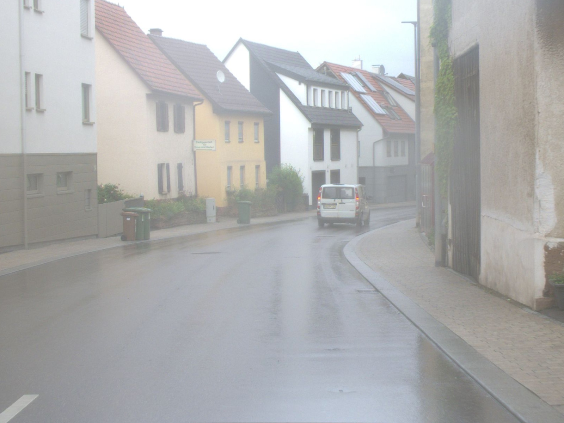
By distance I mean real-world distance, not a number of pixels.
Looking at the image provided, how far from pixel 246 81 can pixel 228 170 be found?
8.06m

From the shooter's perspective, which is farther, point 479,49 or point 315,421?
point 479,49

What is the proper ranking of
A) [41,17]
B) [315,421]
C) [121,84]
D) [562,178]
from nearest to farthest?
[315,421]
[562,178]
[41,17]
[121,84]

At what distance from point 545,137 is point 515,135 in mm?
2158

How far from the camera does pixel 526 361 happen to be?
10795 millimetres

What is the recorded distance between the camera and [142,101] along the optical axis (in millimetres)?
50478

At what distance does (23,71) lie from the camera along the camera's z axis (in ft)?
107

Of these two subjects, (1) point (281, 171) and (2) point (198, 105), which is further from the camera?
(1) point (281, 171)

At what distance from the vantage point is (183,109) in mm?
54227

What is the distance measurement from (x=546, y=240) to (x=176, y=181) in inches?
1555

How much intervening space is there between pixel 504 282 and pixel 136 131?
34.2m

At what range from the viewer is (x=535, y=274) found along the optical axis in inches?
608

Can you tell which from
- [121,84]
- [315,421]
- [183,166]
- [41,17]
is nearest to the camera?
[315,421]

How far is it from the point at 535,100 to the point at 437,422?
311 inches

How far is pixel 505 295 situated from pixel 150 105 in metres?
34.8

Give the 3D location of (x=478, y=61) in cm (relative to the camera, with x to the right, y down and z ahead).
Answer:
(327, -248, 2007)

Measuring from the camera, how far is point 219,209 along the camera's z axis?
56.1m

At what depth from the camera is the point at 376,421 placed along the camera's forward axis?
820 cm

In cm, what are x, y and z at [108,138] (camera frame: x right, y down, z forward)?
(-594, -248, 4126)

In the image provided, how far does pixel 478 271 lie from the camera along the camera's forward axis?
69.3 feet

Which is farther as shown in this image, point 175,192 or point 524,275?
point 175,192

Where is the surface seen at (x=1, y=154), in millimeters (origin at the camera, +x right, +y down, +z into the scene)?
(-7158, -1450, 30832)

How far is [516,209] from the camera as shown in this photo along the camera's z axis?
16.7 meters
